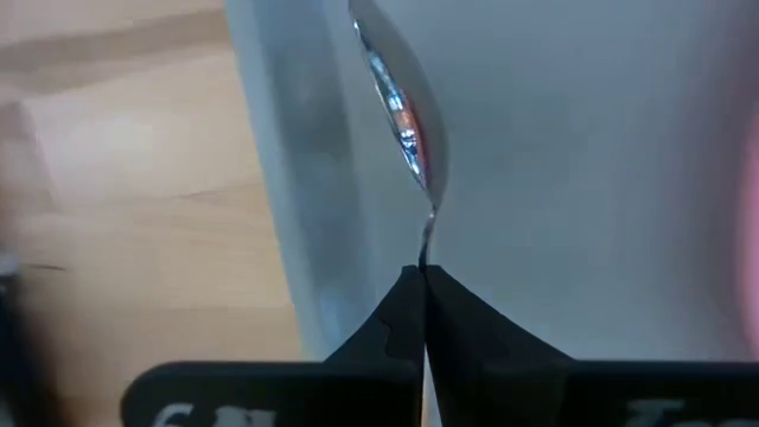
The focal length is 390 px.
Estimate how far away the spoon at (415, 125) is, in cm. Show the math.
True span ~ 1.5 cm
Edge pixels: (392, 132), (440, 119)
Apparent span = sqrt((440 - 392)**2 + (132 - 119)**2) = 50 px
Depth = focal length * true span / apparent span = 390 * 1.5 / 50 = 11.7 cm
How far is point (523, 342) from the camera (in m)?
0.064
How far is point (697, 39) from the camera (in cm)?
9.3
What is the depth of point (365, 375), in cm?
3.5
